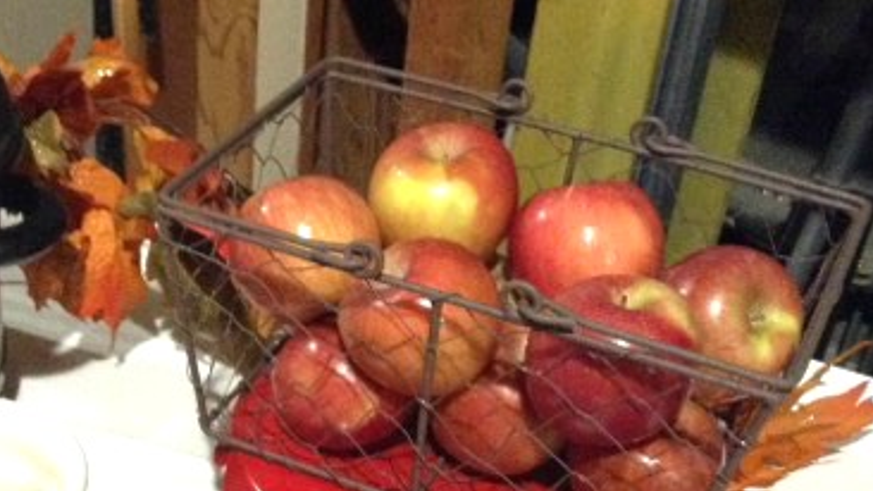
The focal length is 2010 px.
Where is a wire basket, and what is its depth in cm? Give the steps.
Location: (413, 454)
Opposite edges: (184, 339), (814, 346)
Apparent span = sqrt((814 - 184)**2 + (346 - 339)**2) = 630 px
True span ~ 26.1 cm
Depth = focal length * true span / apparent span = 2010 * 26.1 / 630 = 83.3 cm
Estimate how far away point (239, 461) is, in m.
0.838
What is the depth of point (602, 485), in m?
0.784
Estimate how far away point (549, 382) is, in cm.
76.1
